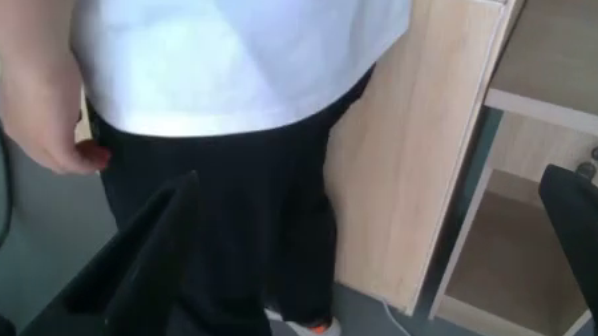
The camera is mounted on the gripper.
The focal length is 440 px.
For this image, determine the depth of the floor at <36, 242>. about 1296 millimetres
How far from the floor at <36, 242> is pixel <469, 319>? about 1222 millimetres
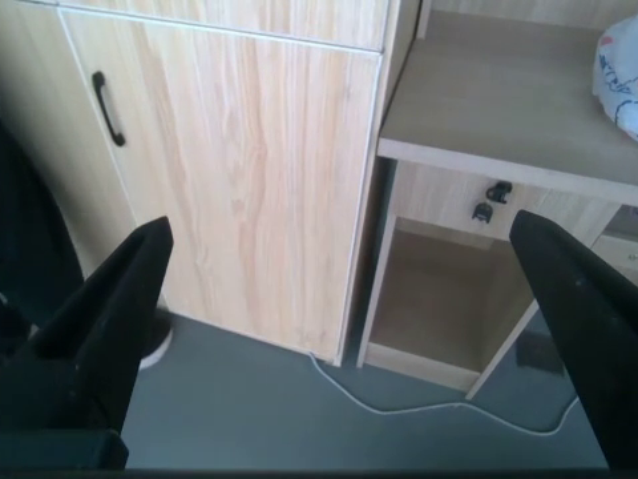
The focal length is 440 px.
For this image, determine the depth of the cupboard door at <258, 173>. about 691 millimetres
How far from the cupboard door at <258, 173> is pixel <245, 277>? about 284 millimetres
